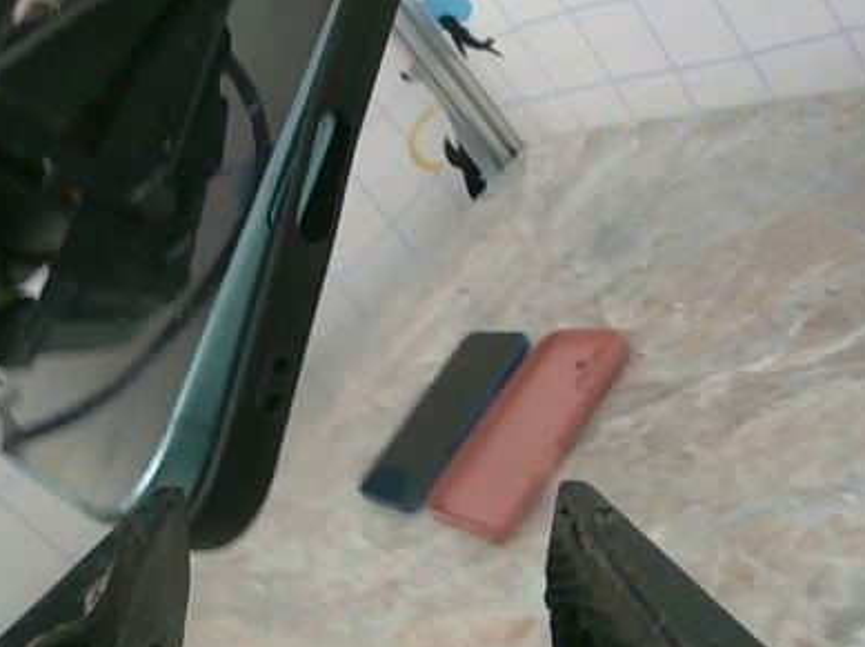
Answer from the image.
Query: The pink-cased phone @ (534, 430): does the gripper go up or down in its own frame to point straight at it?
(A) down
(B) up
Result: A
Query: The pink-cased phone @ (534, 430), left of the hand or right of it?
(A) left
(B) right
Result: B
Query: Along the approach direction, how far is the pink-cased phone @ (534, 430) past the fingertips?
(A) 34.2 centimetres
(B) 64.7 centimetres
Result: A
